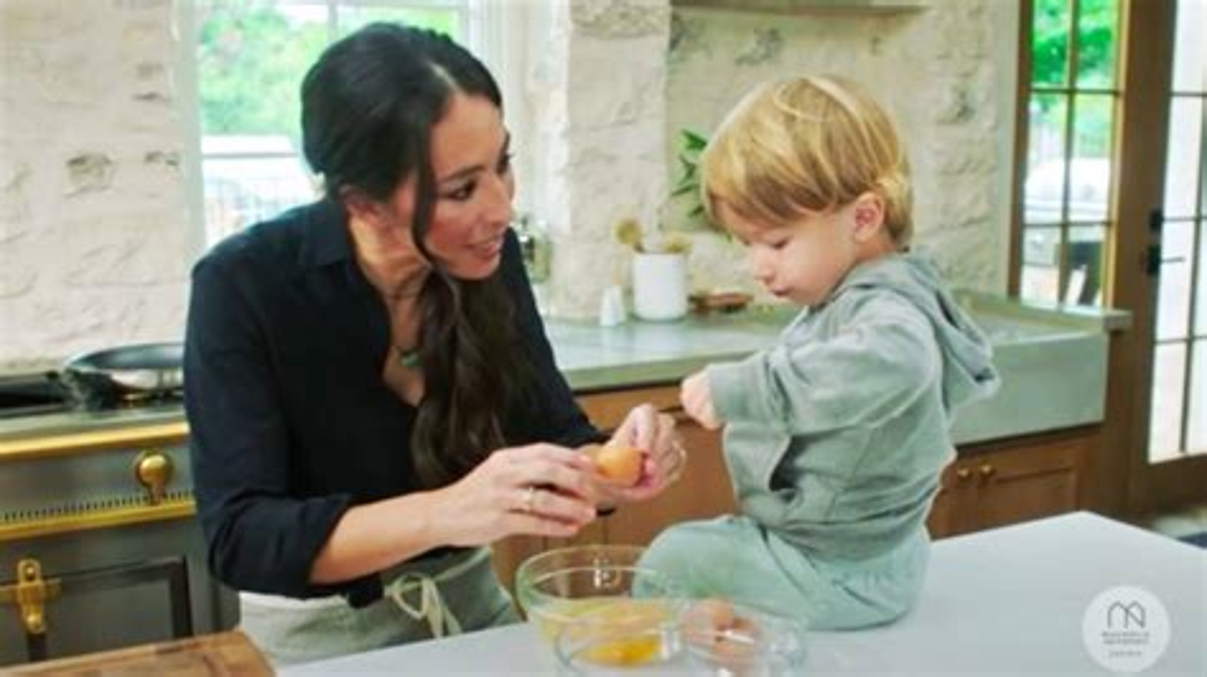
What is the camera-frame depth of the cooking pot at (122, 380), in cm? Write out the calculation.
Opposite edges: (62, 384), (182, 369)
Real size across the line of sight ~ 20.2 cm
Apparent size = sqrt((182 - 62)**2 + (384 - 369)**2) = 121 px
Focal length ~ 1260 px
Distance from the camera = focal length * real size / apparent size = 1260 * 20.2 / 121 = 210.3 cm
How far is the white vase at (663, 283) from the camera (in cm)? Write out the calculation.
Opposite edges: (658, 253), (658, 321)
Real size across the line of sight ~ 16.2 cm
Apparent size = 321 - 253 = 68 px
Distance from the camera = focal length * real size / apparent size = 1260 * 16.2 / 68 = 300.2 cm
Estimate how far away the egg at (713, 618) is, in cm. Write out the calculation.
Opposite edges: (682, 621), (738, 622)
Real size across the line of sight ~ 4.9 cm
Apparent size = sqrt((738 - 682)**2 + (622 - 621)**2) = 56 px
Distance from the camera = focal length * real size / apparent size = 1260 * 4.9 / 56 = 110.2 cm
